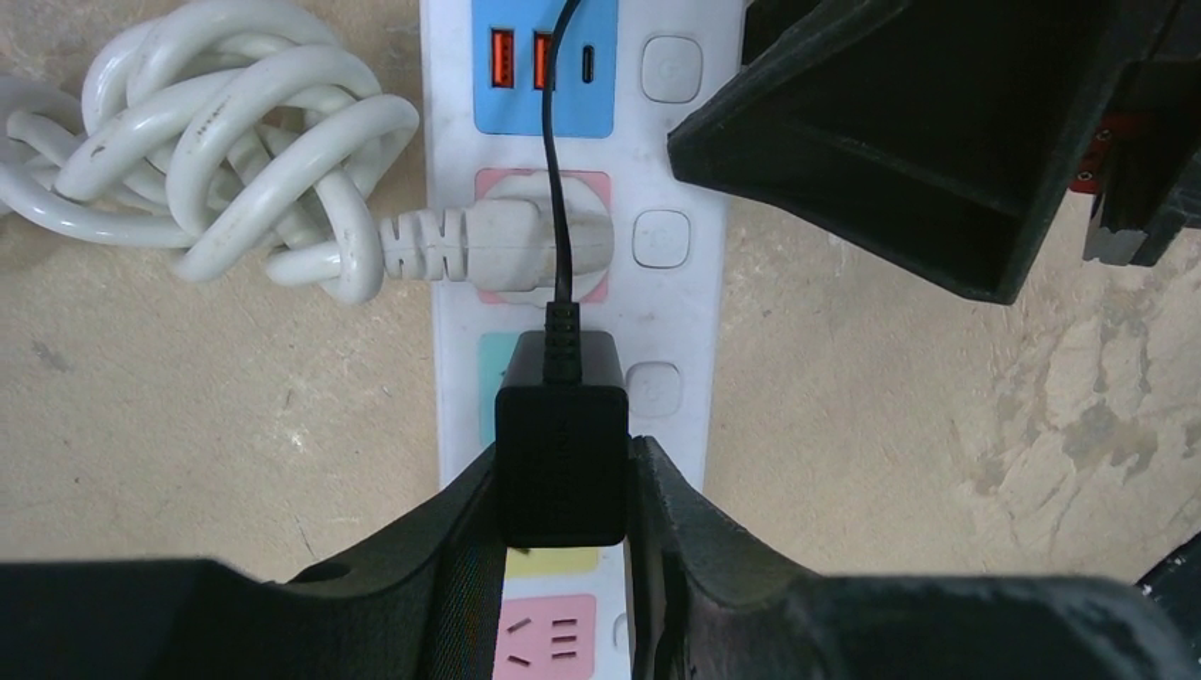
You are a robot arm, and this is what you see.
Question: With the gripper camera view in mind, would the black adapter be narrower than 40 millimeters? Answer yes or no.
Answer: yes

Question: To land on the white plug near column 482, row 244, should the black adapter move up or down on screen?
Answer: up

